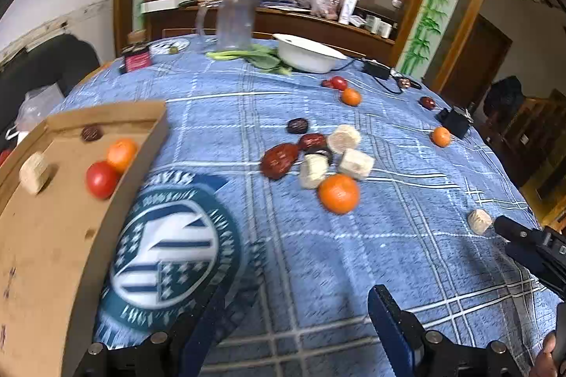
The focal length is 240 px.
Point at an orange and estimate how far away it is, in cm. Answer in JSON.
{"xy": [339, 193], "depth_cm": 18.8}
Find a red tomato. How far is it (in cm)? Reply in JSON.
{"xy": [101, 179], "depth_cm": 14.2}
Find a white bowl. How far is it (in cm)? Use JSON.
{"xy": [309, 53], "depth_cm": 35.2}
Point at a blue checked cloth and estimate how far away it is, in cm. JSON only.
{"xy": [297, 254], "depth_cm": 17.0}
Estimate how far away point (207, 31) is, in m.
0.758
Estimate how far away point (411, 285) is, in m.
0.174
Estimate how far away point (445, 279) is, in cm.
18.4
